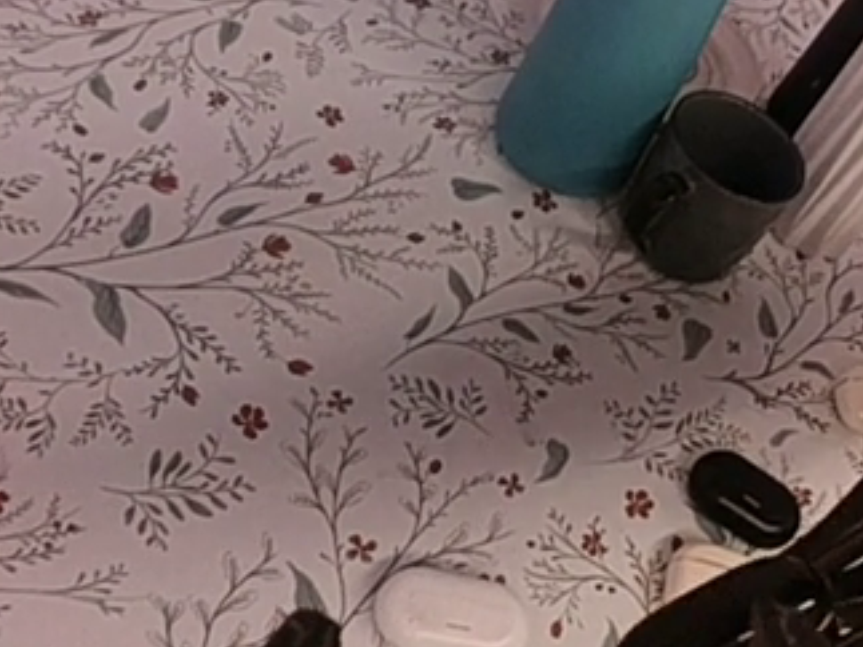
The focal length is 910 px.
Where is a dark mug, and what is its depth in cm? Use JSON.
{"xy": [728, 201], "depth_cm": 49.7}
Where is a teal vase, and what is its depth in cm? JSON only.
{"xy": [621, 41], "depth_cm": 48.8}
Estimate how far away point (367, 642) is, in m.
0.354
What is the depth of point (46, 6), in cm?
52.4
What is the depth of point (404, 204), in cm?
52.5
